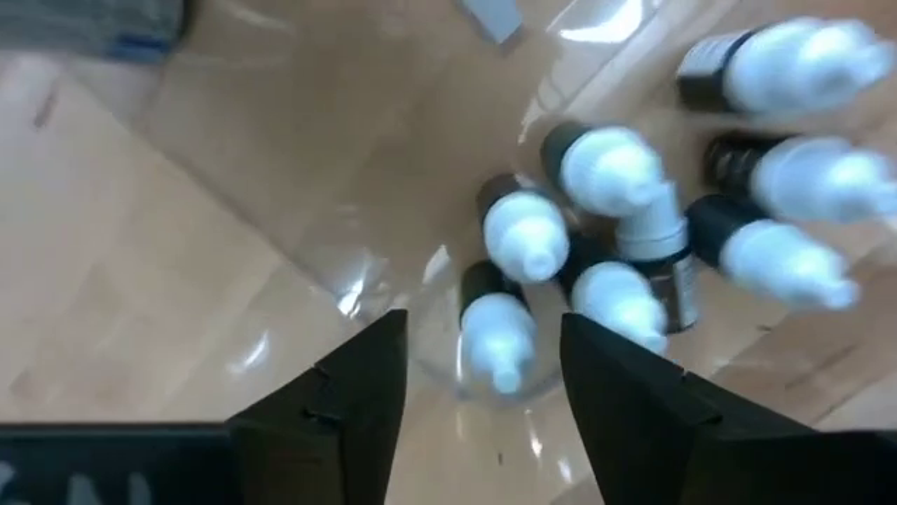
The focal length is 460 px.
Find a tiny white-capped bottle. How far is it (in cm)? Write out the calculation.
Pixel: (754, 247)
Endpoints: (752, 291), (789, 225)
Apparent size = √((789 - 752)² + (291 - 225)²) = 76 px
True size ≈ 1.7 cm
Distance = focal length × true size / apparent size = 460 × 1.7 / 76 = 10.3 cm
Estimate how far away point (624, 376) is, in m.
0.076
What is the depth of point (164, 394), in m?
0.159
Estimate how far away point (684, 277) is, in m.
0.122
